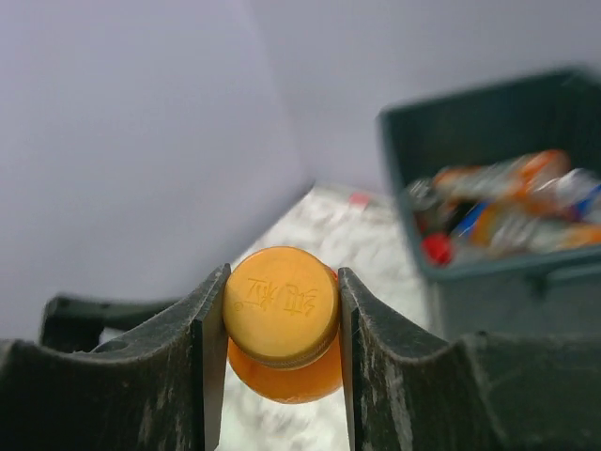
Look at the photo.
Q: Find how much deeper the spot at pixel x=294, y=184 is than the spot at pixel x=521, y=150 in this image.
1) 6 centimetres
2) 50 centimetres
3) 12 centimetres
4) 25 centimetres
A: 2
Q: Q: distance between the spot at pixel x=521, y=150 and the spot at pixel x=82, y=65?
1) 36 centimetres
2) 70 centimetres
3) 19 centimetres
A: 2
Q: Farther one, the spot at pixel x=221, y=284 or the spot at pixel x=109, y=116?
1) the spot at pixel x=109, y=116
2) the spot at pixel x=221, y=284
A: 1
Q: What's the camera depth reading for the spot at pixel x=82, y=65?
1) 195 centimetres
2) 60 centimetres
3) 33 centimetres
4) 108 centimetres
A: 2
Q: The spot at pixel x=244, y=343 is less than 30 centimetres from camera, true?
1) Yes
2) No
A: 1
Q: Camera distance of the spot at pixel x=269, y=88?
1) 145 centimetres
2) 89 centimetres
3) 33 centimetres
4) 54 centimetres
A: 2
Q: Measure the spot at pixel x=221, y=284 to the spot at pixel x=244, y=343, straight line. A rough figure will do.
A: 2 centimetres
